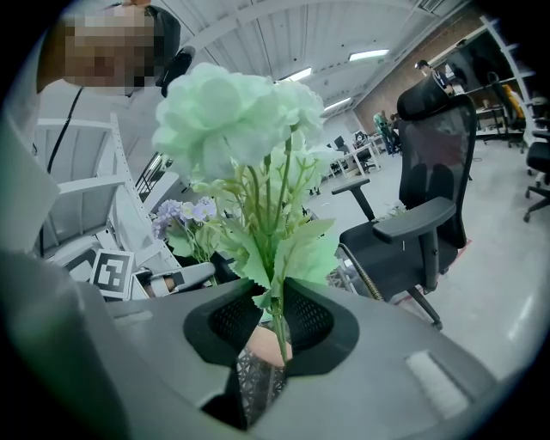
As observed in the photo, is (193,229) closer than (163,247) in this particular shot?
Yes

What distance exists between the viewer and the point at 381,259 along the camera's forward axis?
1.560 feet

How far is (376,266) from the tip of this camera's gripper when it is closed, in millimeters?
588

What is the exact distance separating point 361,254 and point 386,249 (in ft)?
0.401

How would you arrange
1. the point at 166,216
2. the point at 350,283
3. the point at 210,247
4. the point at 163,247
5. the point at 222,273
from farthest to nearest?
the point at 222,273, the point at 163,247, the point at 350,283, the point at 210,247, the point at 166,216

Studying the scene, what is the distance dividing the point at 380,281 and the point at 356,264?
0.772 ft

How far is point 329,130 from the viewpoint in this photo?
14.550ft

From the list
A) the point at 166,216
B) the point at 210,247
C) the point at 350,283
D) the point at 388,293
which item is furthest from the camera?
the point at 388,293

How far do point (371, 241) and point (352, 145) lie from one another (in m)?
3.360

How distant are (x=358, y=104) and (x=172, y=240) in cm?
715.3

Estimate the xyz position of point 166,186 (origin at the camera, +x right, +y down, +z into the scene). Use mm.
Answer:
(-3417, -887, 3324)

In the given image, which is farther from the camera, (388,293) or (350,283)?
(388,293)

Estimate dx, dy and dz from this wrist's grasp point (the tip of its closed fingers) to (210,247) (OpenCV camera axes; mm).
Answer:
(-114, 8, 119)

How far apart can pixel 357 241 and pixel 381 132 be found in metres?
4.566

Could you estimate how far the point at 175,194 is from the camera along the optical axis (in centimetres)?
395.1

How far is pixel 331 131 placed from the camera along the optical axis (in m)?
4.436

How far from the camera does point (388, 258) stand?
17.80 inches

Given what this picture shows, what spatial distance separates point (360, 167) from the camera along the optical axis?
2.973 metres

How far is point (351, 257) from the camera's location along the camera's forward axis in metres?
0.352

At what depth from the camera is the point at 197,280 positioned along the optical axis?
6.54 inches

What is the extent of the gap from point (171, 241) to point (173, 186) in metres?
4.650

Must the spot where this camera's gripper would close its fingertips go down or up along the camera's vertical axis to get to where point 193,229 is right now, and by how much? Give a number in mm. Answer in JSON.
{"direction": "up", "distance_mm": 27}

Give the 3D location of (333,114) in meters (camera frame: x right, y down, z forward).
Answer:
(2.367, -4.190, 4.393)

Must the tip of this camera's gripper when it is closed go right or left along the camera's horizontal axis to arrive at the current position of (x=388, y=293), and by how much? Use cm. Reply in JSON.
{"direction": "right", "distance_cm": 41.9}

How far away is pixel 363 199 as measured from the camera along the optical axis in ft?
2.424

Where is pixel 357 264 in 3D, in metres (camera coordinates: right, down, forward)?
(0.227, 0.137, 0.319)

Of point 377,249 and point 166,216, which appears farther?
point 377,249
